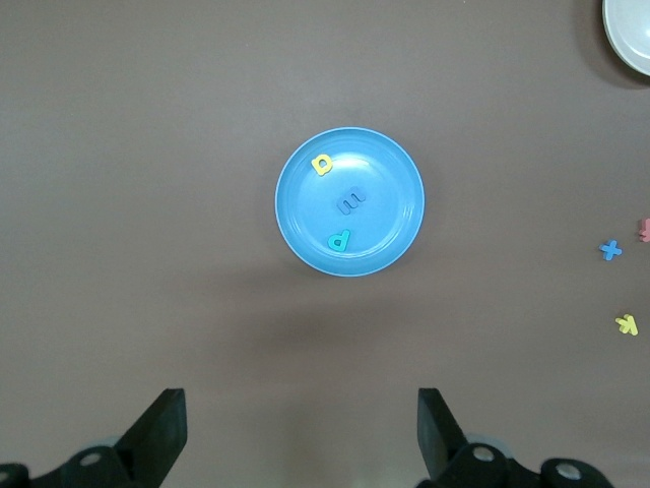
Out of point <125, 406> and point <170, 444>, the one further from the camera is point <125, 406>.
The distance from the camera to point <403, 110> is 524 millimeters.
Point <497, 215> and point <403, 110> are 196 millimeters apart.
From point <479, 352> to point <306, 248> it is 305 millimeters.
From where the picture was taken, point <479, 352> is about 589 millimeters away.
Seen from the camera, point <497, 215> lies at a depth of 552 millimeters.
The vector from point <276, 325> to point <170, 444> has a length of 444 millimeters.
